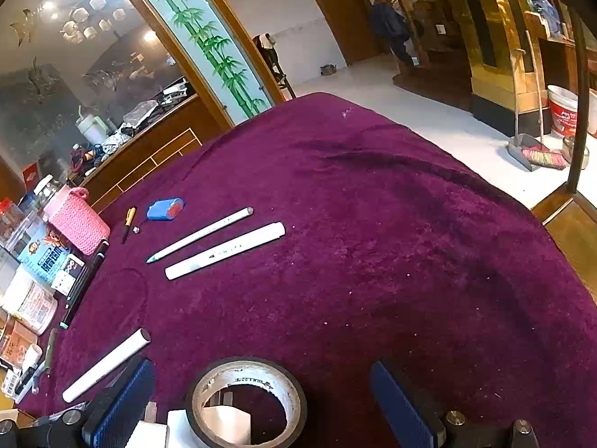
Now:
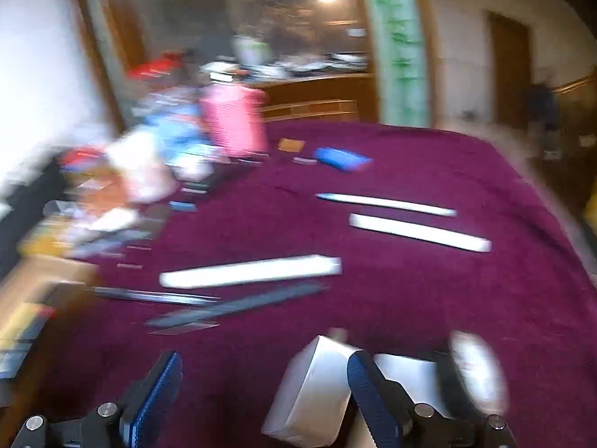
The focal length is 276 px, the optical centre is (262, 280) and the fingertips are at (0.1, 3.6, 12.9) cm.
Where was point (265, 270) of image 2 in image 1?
[108, 363]
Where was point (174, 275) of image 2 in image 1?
[64, 393]
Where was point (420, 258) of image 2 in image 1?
[222, 281]
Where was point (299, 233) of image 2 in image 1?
[134, 309]
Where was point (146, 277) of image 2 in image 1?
[55, 401]
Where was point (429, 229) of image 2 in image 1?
[230, 242]
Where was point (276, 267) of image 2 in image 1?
[114, 356]
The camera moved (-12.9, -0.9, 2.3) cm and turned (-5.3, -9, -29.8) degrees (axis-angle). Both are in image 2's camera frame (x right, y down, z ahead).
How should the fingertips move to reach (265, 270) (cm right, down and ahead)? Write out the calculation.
Same point in image 1: (108, 363)
Lens distortion: too large to triangulate
Estimated depth ≈ 23.0 cm
Right of the camera = (x − centre x) × depth ÷ focal length = (265 − 262) × 23.0 ÷ 276 = 0.2 cm
Down from the camera = (y − centre y) × depth ÷ focal length = (270 − 280) × 23.0 ÷ 276 = -0.8 cm
From the fingertips = (right, down, depth) − fingertips = (0.2, -0.8, 23.0) − (0.1, 3.6, 12.9) = (0.1, -4.4, 10.1) cm
Is that point where the fingertips would close? no
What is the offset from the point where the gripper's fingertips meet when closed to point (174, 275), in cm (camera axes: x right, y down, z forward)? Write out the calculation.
Same point in image 1: (64, 393)
Lens distortion: too large to triangulate
Estimated depth ≈ 24.9 cm
Right of the camera ≈ -8.2 cm
Down from the camera ≈ -0.5 cm
From the fingertips = (right, down, depth) − fingertips = (-8.2, -0.5, 24.9) − (0.1, 3.6, 12.9) = (-8.3, -4.1, 12.0) cm
Is that point where the fingertips would close? no
